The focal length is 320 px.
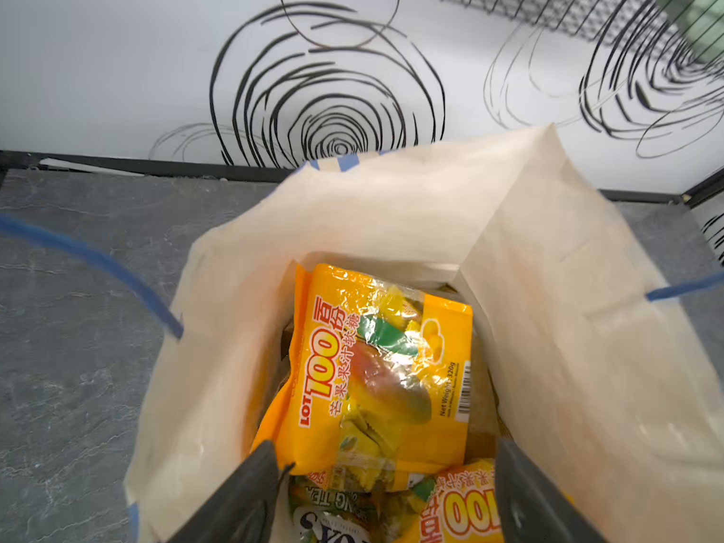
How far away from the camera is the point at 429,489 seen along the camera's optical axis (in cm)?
23.4

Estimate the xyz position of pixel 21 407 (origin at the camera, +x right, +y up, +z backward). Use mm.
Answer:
(-305, -115, -316)

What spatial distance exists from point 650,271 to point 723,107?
57.0cm

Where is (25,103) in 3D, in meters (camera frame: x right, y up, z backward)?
(-0.375, 0.177, -0.394)

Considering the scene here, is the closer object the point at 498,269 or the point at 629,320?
the point at 629,320

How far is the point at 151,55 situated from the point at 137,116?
0.277ft

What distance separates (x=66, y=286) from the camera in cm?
36.2

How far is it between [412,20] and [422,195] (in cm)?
22.4

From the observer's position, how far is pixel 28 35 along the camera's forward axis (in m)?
0.340

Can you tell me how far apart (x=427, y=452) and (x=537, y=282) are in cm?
15.2

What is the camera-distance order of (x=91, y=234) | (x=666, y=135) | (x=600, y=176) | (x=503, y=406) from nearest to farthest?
(x=503, y=406), (x=91, y=234), (x=666, y=135), (x=600, y=176)

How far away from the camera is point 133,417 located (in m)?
0.325

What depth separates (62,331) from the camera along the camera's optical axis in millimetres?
345

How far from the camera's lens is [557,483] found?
25.0 centimetres

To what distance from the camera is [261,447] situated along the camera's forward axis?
0.089 meters

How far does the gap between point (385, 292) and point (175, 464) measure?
16.3cm

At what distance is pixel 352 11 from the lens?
0.332 metres

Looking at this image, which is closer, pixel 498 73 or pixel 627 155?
pixel 498 73

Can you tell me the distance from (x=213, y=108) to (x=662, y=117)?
660mm

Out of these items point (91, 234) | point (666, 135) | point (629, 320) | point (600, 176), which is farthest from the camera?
point (600, 176)

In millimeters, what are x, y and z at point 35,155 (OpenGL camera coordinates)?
(-404, 135, -436)

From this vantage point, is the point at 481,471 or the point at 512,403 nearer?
the point at 481,471

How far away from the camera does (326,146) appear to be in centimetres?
47.5
